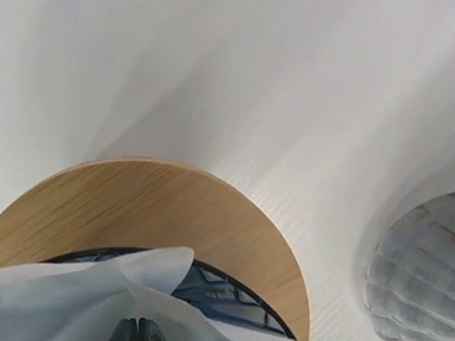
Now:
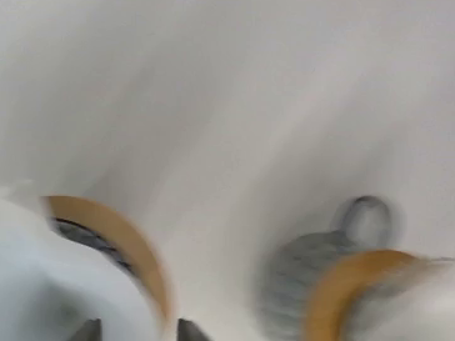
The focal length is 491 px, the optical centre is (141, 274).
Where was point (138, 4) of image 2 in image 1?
out of view
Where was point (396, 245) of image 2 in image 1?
out of view
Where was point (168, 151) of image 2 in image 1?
[274, 56]
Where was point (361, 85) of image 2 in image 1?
out of view
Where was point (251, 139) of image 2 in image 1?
[401, 42]
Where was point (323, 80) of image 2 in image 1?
out of view
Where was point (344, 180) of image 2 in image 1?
out of view
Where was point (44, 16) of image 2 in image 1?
out of view
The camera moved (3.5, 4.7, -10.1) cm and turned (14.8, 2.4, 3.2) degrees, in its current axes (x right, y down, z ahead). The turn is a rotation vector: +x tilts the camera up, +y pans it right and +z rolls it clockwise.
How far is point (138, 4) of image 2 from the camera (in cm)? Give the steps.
Same point in image 1: out of view, so can't triangulate
Estimated depth ≈ 37.9 cm
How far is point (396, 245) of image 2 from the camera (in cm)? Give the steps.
Same point in image 1: out of view, so can't triangulate
Estimated depth ≈ 40.2 cm
